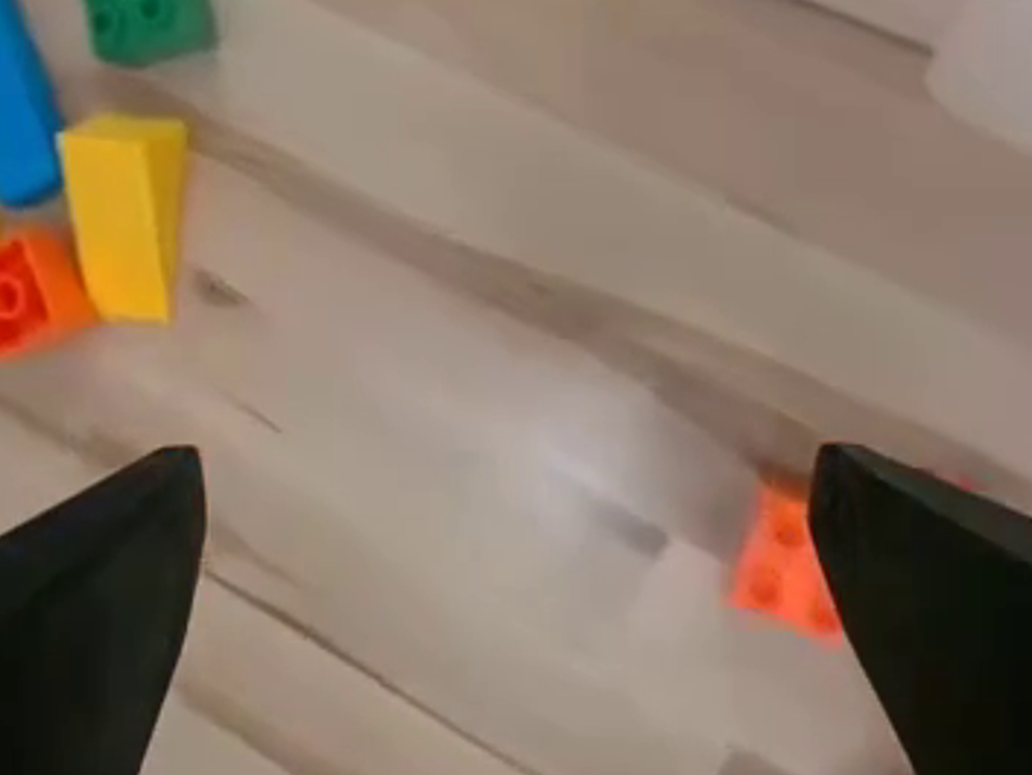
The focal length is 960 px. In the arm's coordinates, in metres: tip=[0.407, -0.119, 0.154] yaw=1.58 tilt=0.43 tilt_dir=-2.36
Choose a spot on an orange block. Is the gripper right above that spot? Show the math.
Orange block: pixel (779, 557)
Going straight down, the gripper lands at: (660, 368)
Gap right in the image ~ 0.032 m
Gap up in the image ~ -0.046 m
Image right, in the arm's axes = (cos(yaw), sin(yaw)) = (cos(1.58), sin(1.58)) = (-0.009, 1.000)
Image up, in the arm's axes = (-sin(yaw), cos(yaw)) = (-1.000, -0.009)
Move = gap right * image right + gap up * image up = 0.032 * (-0.009, 1.000) + (-0.046) * (-1.000, -0.009) = (0.046, 0.032) m
Goal = tip + move = (0.407, -0.119) + (0.046, 0.032) = (0.453, -0.087) m
Distance to move = sqrt(0.046**2 + 0.032**2) = 0.056 m
Lined up (within 0.02 m)? 0.056 >= 0.02, so no
